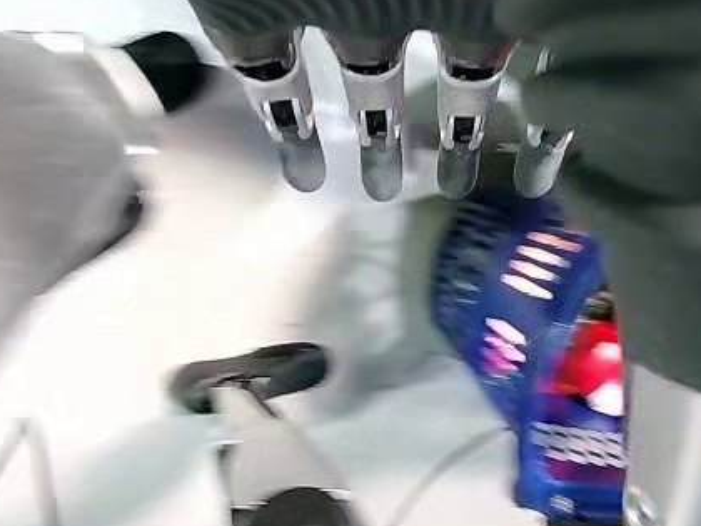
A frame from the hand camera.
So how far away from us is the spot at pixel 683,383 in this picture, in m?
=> The camera is 0.054 meters from the spot at pixel 683,383.
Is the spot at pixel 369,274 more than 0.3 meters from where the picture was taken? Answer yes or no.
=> Yes
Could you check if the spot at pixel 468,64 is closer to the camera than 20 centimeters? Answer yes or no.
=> Yes
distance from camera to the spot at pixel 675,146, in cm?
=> Roughly 4.4 centimeters.
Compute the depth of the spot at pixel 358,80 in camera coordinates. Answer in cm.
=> 13.4 centimeters from the camera.
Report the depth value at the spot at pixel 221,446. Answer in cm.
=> About 50.0 centimeters from the camera.
